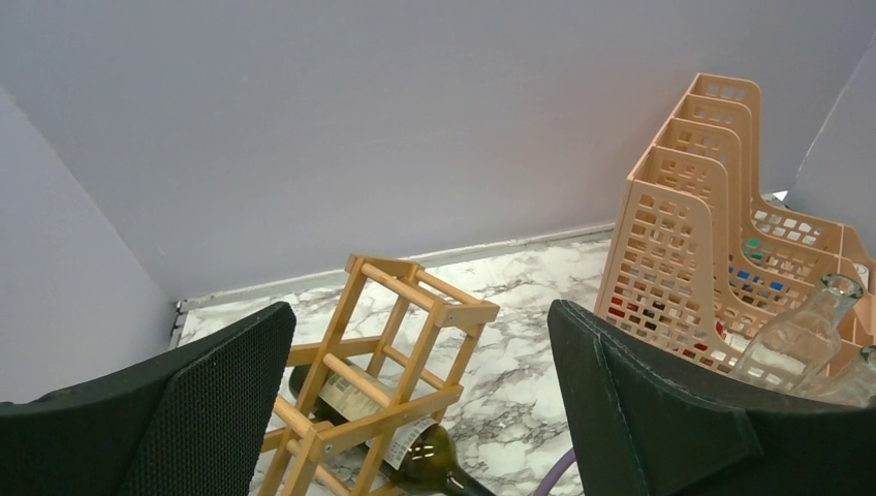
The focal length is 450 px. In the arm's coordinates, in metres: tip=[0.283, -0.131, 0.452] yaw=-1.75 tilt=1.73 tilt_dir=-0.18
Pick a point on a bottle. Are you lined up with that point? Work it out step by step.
Bottle: pixel (794, 345)
Where the gripper would land if it went straight down: below the picture
Gap right in the picture: about 0.322 m
Gap up in the picture: about 0.150 m
Picture right, in the arm's axes = (cos(yaw), sin(yaw)) = (cos(-1.75), sin(-1.75)) = (-0.178, -0.984)
Picture up, in the arm's axes = (-sin(yaw), cos(yaw)) = (0.984, -0.178)
Move = gap right * picture right + gap up * picture up = 0.322 * (-0.178, -0.984) + 0.150 * (0.984, -0.178) = (0.090, -0.344) m
New position = tip + move = (0.283, -0.131) + (0.090, -0.344) = (0.373, -0.475) m
Length of the move = sqrt(0.090^2 + (-0.344)^2) = 0.356 m
Lined up (within 0.02 m)? 0.356 >= 0.02, so no
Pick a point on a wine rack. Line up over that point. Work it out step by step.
Wine rack: pixel (311, 441)
Where the gripper would land if it went straight down: below the picture
Gap right in the picture: about -0.099 m
Gap up in the picture: about 0.057 m
Picture right, in the arm's axes = (cos(yaw), sin(yaw)) = (cos(-1.75), sin(-1.75)) = (-0.178, -0.984)
Picture up, in the arm's axes = (-sin(yaw), cos(yaw)) = (0.984, -0.178)
Move = gap right * picture right + gap up * picture up = -0.099 * (-0.178, -0.984) + 0.057 * (0.984, -0.178) = (0.074, 0.087) m
New position = tip + move = (0.283, -0.131) + (0.074, 0.087) = (0.357, -0.044) m
Length of the move = sqrt(0.074^2 + 0.087^2) = 0.114 m
Lined up already (within 0.02 m)? 0.114 >= 0.02, so no
